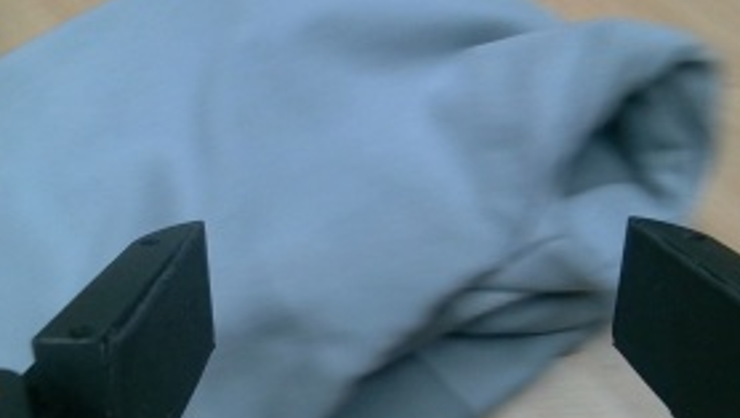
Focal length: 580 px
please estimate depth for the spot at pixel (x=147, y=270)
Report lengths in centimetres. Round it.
Somewhere near 8 cm.
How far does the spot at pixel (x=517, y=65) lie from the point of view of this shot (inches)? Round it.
I'd estimate 7 in.
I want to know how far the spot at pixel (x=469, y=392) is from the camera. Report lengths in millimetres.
Its depth is about 143 mm.
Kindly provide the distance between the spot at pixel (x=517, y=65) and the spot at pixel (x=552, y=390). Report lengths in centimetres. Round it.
Roughly 9 cm in a straight line.
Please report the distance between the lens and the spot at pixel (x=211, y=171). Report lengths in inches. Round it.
Roughly 7 in.
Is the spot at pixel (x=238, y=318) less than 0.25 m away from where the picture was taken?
Yes.
